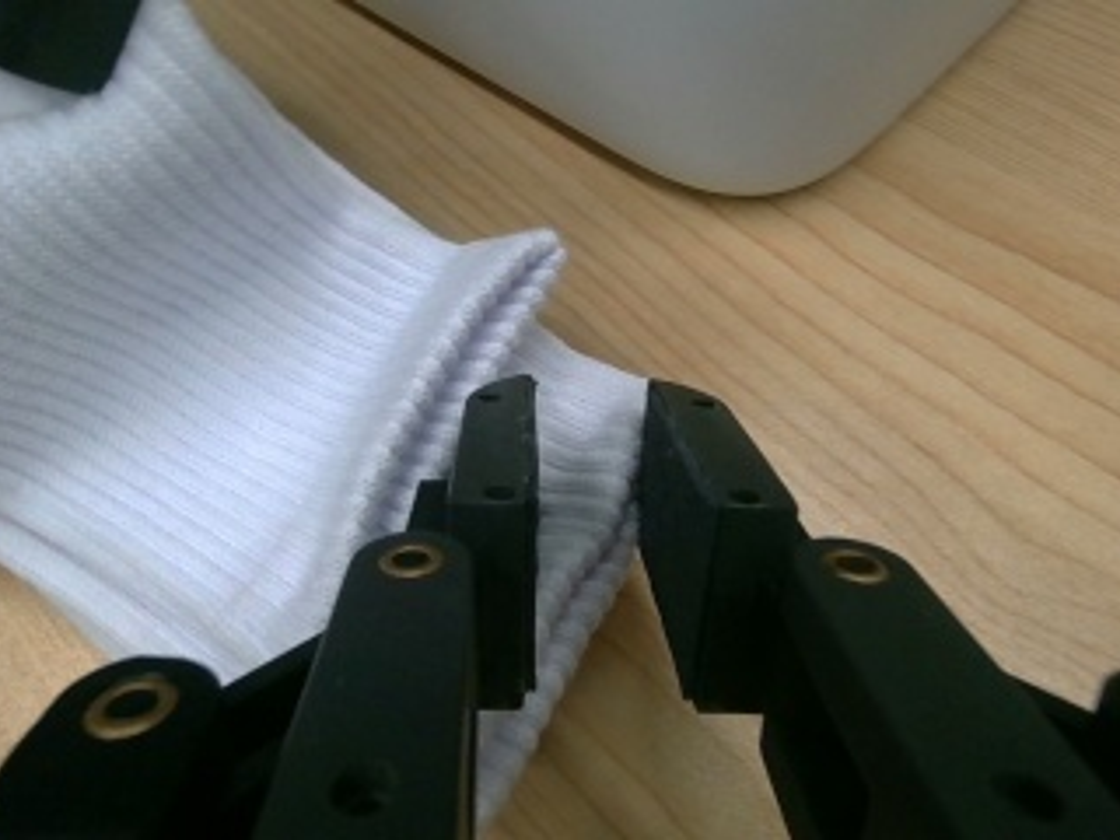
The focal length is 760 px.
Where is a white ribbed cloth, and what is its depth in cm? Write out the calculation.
Position in the image: (145, 348)
Opposite edges: (81, 626), (303, 139)
Apparent size = √((303 − 81)² + (626 − 139)²) = 535 px
Real size ≈ 7.8 cm
Depth = focal length × real size ÷ apparent size = 760 × 7.8 ÷ 535 = 11.1 cm
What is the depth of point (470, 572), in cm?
6.8
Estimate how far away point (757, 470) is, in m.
0.078
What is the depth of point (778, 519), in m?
0.072
